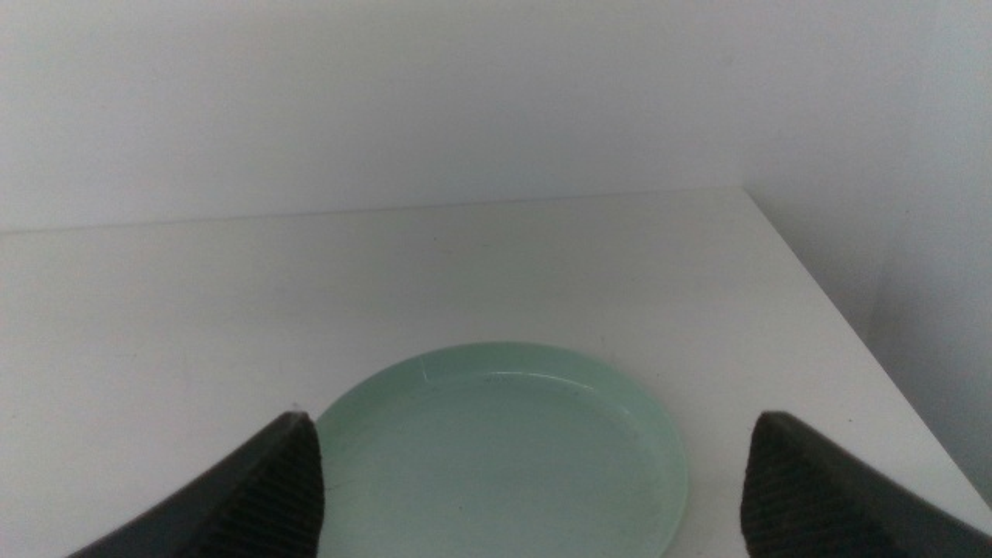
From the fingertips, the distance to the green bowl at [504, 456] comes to 0.25 meters.
